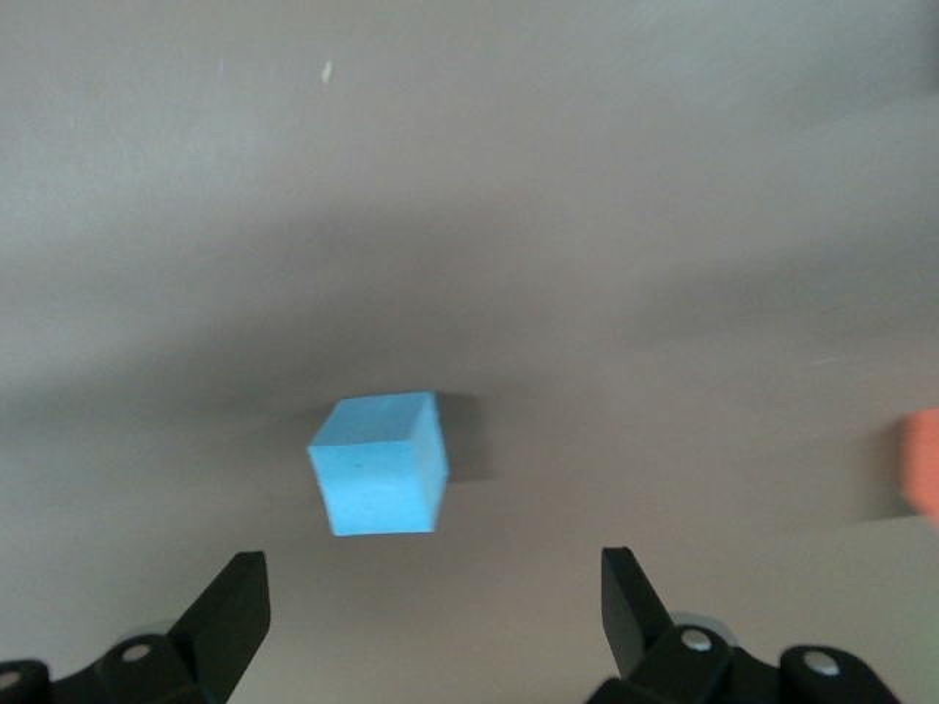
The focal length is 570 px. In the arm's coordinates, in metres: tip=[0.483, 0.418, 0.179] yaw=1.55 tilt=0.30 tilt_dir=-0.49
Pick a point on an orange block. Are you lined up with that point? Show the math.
Orange block: at (917, 421)
Spot straight below the gripper: (495, 340)
Error right in the image ~ 0.242 m
Error up in the image ~ -0.041 m
Image right, in the arm's axes = (cos(yaw), sin(yaw)) = (cos(1.55), sin(1.55)) = (0.021, 1.000)
Image up, in the arm's axes = (-sin(yaw), cos(yaw)) = (-1.000, 0.021)
Move = error right * image right + error up * image up = 0.242 * (0.021, 1.000) + (-0.041) * (-1.000, 0.021) = (0.046, 0.241) m
Goal = tip + move = (0.483, 0.418) + (0.046, 0.241) = (0.529, 0.659) m
Distance to move = sqrt(0.046**2 + 0.241**2) = 0.245 m
Lined up (within 0.02 m)? 0.245 >= 0.02, so no
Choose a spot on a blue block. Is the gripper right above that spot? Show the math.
Blue block: at (376, 453)
Spot straight below the gripper: (495, 340)
Error right in the image ~ -0.053 m
Error up in the image ~ -0.036 m
Image right, in the arm's axes = (cos(yaw), sin(yaw)) = (cos(1.55), sin(1.55)) = (0.021, 1.000)
Image up, in the arm's axes = (-sin(yaw), cos(yaw)) = (-1.000, 0.021)
Move = error right * image right + error up * image up = -0.053 * (0.021, 1.000) + (-0.036) * (-1.000, 0.021) = (0.035, -0.054) m
Goal = tip + move = (0.483, 0.418) + (0.035, -0.054) = (0.518, 0.364) m
Distance to move = sqrt(0.035**2 + (-0.054)**2) = 0.064 m
Lined up (within 0.02 m)? 0.064 >= 0.02, so no
